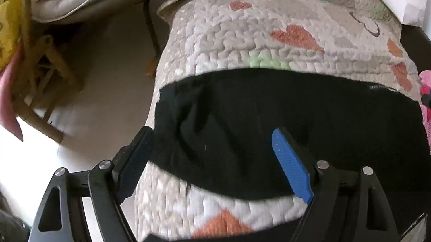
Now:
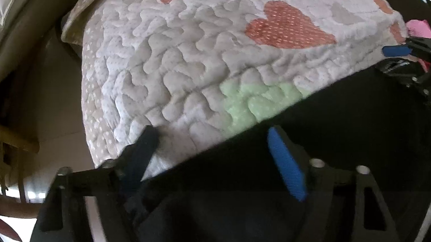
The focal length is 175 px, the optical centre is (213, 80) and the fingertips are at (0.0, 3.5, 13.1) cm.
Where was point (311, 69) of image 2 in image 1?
[302, 61]
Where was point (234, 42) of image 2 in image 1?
[262, 35]
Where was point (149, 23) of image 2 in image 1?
[222, 17]
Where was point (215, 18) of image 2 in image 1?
[257, 24]
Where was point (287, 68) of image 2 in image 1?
[287, 55]
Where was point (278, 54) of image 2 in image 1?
[282, 46]
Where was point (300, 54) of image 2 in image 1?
[295, 50]
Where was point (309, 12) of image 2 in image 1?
[317, 36]
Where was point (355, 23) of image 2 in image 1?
[347, 48]
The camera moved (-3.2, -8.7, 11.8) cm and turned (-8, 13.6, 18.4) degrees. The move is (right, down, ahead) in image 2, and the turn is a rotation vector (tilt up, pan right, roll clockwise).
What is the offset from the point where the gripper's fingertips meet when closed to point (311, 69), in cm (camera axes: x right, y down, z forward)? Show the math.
In image 1: (302, 61)
Lens distortion: large, but it mostly cancels out here
With the camera's turn undone = (302, 61) rotated by (8, -13.6, -18.4) degrees = (244, 19)
Parallax in x = 244 - 311 = -67 px
Pixels from centre = 244 - 213 = 31 px
Depth = (focal length * move right - pixels from centre * move ahead) / parallax = (175 * (-3.2) - 31 * 11.8) / (-67) = (-560 - 365.8) / (-67) = -925.8 / (-67) = 13.8 cm
Right of the camera ~ 8.8 cm
Down from the camera ~ -1.0 cm
Offset = (right, down, depth) - fingertips = (8.8, -1.0, 13.8) - (0.0, 3.5, 13.1) = (8.8, -4.5, 0.7) cm
Between the fingers? no
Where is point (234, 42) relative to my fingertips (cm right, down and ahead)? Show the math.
In image 1: (262, 35)
Lens distortion: too large to triangulate
Depth ~ 14.3 cm
Right of the camera = (x - centre x) * depth / focal length = (234 - 213) * 14.3 / 175 = 1.7 cm
Down from the camera = (y - centre y) * depth / focal length = (42 - 80) * 14.3 / 175 = -3.1 cm
Offset = (right, down, depth) - fingertips = (1.7, -3.1, 14.3) - (0.0, 3.5, 13.1) = (1.7, -6.6, 1.2) cm
Between the fingers? no
